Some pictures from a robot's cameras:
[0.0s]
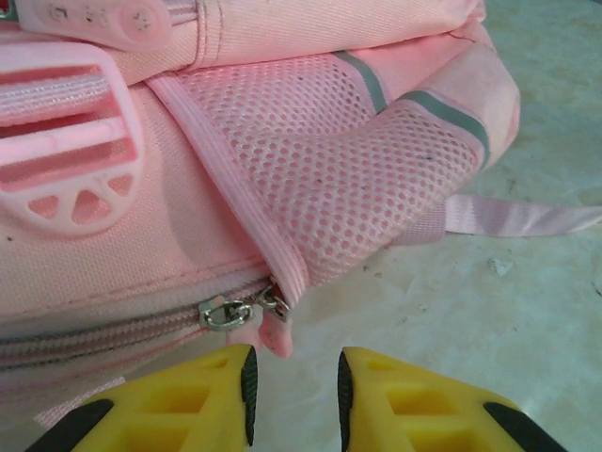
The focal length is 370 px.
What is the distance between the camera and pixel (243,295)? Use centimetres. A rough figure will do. ~11 cm
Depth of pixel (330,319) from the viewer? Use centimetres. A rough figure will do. ~21 cm
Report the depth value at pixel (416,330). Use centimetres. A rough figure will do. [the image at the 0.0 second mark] ~21 cm
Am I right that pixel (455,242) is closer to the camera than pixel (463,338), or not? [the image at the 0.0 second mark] no
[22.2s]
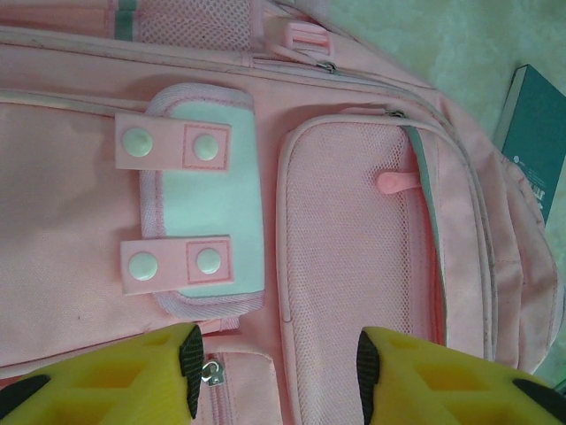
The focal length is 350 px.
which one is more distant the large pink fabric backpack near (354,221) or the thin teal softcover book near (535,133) the thin teal softcover book
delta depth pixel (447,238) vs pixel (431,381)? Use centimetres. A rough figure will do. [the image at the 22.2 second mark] ~16 cm
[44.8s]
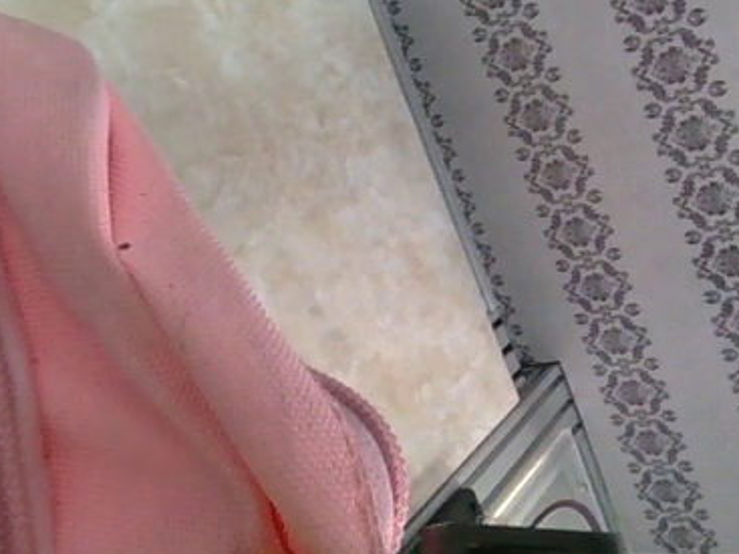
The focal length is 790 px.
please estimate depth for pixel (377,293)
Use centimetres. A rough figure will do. ~66 cm
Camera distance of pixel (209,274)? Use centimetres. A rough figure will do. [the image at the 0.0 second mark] ~10 cm
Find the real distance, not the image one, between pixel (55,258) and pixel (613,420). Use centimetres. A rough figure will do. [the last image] ~82 cm
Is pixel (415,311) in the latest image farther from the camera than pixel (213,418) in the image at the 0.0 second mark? yes
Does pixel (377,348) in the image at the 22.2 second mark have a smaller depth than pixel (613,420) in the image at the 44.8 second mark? yes
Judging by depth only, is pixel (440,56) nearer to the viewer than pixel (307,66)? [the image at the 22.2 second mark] no
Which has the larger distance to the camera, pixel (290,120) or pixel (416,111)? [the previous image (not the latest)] pixel (416,111)
